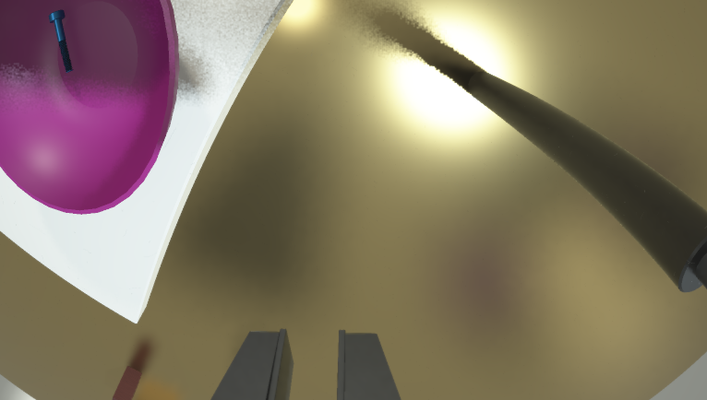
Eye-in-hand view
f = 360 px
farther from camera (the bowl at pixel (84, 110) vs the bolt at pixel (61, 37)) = The bowl.
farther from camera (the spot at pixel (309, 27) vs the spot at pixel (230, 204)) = The spot at pixel (230, 204).
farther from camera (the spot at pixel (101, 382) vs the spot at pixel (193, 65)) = The spot at pixel (101, 382).
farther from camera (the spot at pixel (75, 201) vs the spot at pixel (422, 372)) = The spot at pixel (422, 372).
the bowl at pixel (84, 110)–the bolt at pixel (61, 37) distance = 5.5 cm.
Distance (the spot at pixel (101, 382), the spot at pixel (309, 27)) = 269.0 cm.
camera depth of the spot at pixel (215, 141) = 106.0 cm.
